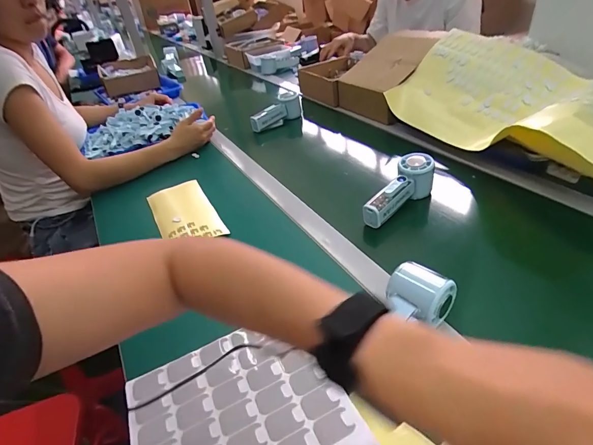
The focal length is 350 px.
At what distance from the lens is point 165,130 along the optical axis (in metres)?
0.867

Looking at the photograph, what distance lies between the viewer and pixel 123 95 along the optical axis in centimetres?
120.3

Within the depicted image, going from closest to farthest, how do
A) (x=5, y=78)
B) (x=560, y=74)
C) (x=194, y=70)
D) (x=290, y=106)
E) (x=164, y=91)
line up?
(x=560, y=74), (x=5, y=78), (x=290, y=106), (x=164, y=91), (x=194, y=70)

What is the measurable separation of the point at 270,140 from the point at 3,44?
0.573 metres

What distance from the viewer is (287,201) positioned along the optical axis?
0.733 m

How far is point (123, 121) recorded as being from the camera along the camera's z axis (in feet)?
2.962

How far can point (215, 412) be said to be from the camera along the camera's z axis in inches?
13.47

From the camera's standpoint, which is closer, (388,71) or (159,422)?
(159,422)

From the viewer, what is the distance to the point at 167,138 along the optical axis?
82.8 centimetres

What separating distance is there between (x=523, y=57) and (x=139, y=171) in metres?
0.799

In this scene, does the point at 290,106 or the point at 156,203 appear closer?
the point at 156,203

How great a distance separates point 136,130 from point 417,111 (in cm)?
66.1

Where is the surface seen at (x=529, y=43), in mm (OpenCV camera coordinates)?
(518, -398, 788)

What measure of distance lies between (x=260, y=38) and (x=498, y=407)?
1.596 metres

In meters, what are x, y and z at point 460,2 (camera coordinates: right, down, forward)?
(0.523, -0.700, 1.127)

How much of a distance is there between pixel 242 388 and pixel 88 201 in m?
0.672

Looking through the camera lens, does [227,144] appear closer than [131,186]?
No

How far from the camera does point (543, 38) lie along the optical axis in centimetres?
77.8

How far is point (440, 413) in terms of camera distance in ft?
0.598

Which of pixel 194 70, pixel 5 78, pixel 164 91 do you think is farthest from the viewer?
pixel 194 70

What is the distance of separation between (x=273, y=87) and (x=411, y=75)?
0.613m

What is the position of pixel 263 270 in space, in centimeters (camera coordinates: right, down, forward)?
(-2.5, 3.6, 26.8)

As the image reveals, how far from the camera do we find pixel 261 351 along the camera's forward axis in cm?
38.6
